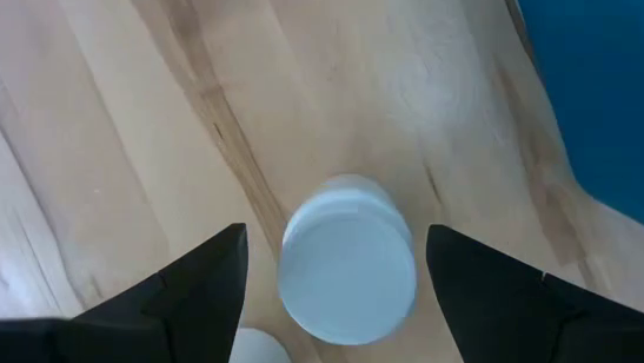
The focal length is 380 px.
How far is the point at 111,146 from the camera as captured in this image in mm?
176

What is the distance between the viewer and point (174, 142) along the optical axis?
6.80 inches

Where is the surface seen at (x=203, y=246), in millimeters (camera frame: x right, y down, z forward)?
(-28, 15, 88)

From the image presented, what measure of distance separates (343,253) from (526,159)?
10.3cm

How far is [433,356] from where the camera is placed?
17.5 cm

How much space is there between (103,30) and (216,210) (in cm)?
9.9

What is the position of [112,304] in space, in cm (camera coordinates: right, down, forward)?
(-3.4, 2.0, 6.1)

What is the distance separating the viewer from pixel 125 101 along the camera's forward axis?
0.566ft

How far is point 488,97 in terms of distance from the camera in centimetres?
16.0

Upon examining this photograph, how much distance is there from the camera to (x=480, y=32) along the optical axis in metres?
0.16

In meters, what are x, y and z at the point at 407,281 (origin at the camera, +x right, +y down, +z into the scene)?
(0.022, 0.026, 0.101)

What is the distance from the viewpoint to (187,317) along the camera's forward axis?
2.53 inches

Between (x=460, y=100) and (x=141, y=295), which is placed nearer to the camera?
(x=141, y=295)

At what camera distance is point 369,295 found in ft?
0.34

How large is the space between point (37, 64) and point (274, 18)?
0.12 metres

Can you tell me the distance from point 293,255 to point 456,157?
9.4cm

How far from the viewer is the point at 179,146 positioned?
0.17m

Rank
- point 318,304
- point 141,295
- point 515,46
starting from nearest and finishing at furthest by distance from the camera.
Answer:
point 141,295 < point 318,304 < point 515,46

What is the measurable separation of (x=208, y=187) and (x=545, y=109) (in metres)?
0.15

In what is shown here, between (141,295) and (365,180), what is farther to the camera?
(365,180)

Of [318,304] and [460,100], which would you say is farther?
[460,100]

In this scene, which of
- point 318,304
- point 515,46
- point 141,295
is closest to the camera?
point 141,295

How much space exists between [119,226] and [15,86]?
86mm
